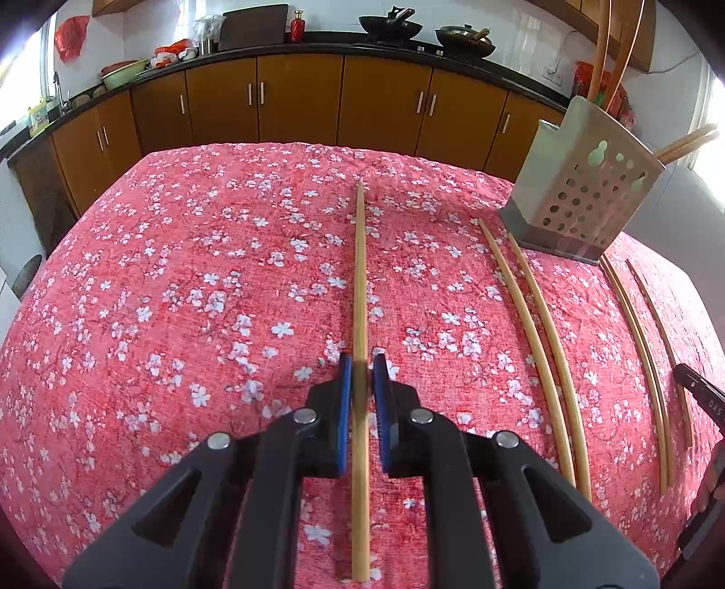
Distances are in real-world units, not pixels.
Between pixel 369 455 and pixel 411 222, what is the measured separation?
6.71 inches

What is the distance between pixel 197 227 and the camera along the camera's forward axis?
0.605ft

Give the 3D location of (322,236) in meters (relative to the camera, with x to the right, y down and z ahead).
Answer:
(-0.027, -0.042, 0.191)

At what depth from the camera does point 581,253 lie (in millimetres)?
217

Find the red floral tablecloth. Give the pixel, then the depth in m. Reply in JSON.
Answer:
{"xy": [204, 295], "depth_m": 0.147}

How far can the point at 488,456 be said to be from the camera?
6.4cm

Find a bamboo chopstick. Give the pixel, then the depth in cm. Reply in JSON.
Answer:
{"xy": [360, 281], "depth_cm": 16.2}

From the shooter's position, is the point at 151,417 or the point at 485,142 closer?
the point at 151,417

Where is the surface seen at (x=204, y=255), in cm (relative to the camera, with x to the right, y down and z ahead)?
(-10.7, -2.7, 16.7)

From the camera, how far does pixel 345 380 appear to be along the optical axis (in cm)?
10.0

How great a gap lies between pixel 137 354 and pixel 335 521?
0.133 m

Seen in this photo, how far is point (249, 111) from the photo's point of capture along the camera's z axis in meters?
1.020

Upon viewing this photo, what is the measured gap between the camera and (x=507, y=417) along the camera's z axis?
0.400 feet

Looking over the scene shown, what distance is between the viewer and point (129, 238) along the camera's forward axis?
0.170 metres

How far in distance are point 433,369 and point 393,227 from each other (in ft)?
0.376

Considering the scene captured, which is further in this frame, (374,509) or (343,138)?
(343,138)

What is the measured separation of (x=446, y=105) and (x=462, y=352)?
129.6 centimetres

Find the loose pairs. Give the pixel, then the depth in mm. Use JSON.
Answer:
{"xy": [539, 345], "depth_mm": 146}

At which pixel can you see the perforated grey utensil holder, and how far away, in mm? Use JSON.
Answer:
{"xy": [585, 200], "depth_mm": 170}

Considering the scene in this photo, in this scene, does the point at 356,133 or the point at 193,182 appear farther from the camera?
the point at 356,133

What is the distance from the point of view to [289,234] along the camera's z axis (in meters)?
0.189
